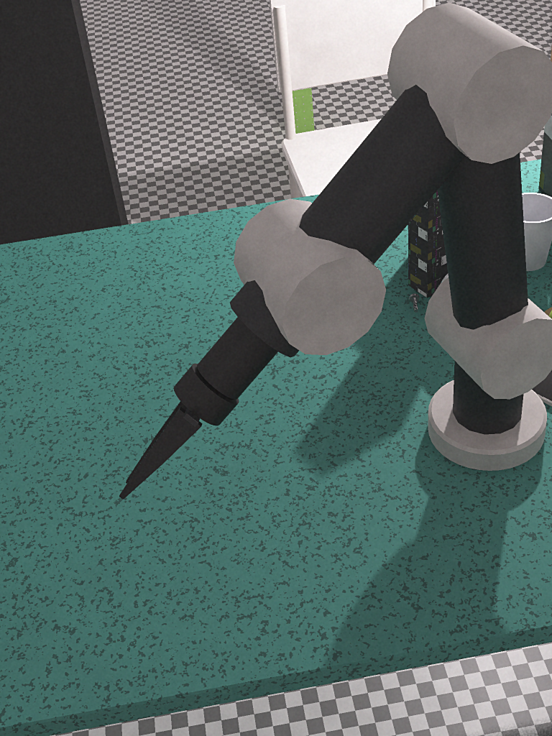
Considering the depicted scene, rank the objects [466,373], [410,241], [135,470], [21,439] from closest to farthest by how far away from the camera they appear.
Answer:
[135,470] → [466,373] → [21,439] → [410,241]

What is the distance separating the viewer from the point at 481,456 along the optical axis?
1.19m

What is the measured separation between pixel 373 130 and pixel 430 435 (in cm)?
43.8

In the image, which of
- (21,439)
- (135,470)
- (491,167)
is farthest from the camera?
(21,439)

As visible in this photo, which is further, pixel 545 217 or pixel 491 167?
pixel 545 217

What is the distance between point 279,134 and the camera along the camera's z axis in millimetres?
3692

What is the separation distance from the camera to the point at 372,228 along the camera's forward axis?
3.062 feet

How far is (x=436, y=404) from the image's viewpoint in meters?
1.25

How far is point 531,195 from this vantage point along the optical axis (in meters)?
1.48

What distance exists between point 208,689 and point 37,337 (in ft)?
2.15

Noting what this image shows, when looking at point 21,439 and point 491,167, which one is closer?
point 491,167

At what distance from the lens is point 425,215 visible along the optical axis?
137.8 centimetres

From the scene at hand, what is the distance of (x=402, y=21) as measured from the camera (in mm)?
2569

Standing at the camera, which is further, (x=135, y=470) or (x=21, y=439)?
(x=21, y=439)

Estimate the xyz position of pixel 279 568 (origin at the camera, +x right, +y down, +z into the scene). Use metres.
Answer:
(0.004, 0.223, 1.123)

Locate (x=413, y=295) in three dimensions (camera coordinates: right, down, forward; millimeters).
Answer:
(199, -104, 1452)

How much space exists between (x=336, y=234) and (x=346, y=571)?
391 millimetres

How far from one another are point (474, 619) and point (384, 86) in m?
3.17

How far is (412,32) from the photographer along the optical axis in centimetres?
92.7

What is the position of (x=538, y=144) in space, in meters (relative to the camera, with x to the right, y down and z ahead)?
(0.906, -0.770, 3.473)

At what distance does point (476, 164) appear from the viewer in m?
0.95

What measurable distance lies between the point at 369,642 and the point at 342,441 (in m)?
0.29

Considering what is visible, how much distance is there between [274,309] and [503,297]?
27.1 centimetres
